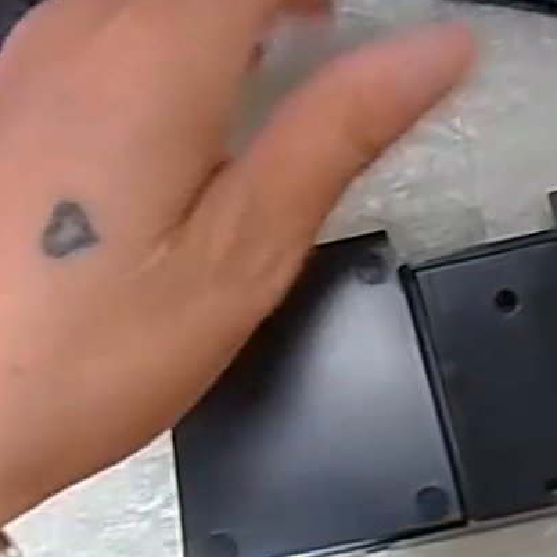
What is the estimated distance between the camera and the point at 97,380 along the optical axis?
151 millimetres

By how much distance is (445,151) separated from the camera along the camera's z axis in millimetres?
270

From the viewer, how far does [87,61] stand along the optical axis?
0.527ft

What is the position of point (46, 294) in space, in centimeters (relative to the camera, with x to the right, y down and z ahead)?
(-3.4, 0.2, 14.7)

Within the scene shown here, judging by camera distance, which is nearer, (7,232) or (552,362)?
(7,232)

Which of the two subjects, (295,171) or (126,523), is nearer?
(295,171)

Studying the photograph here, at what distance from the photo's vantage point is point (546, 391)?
0.760 ft

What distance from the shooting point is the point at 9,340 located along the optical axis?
146 millimetres

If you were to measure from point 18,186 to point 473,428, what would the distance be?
4.86 inches

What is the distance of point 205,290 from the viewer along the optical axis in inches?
6.30

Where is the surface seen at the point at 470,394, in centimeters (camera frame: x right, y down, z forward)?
(4.3, 2.6, 23.3)

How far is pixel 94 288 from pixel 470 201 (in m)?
0.144

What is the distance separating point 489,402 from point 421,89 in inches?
3.32

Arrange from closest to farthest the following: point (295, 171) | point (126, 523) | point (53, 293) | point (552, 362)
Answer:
point (53, 293)
point (295, 171)
point (552, 362)
point (126, 523)

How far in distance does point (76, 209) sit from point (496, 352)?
4.62 inches

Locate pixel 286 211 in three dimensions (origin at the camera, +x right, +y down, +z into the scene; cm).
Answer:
(0.1, -1.1, 16.9)

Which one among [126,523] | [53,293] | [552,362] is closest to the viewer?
[53,293]

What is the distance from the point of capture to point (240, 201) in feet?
0.538

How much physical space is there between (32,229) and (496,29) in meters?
0.166

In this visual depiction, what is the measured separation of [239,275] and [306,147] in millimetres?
25

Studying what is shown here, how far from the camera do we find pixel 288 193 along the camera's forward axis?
0.169 metres

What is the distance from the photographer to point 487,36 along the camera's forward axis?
27.3cm
